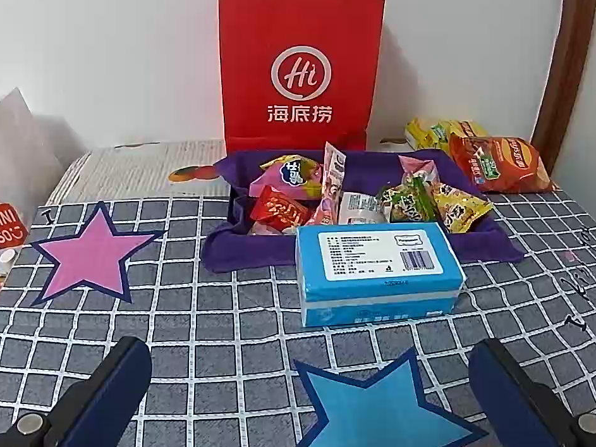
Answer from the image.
I'm curious how wide the blue box is. Reply in plain English. Answer: A gripper closing on the blue box needs an opening of about 9.9 cm.
What's the distance between the red chip bag at (x=497, y=164) and the purple cloth at (x=230, y=249)? Reply in plain English. Answer: Between the red chip bag at (x=497, y=164) and the purple cloth at (x=230, y=249), the distance is 44.0 cm.
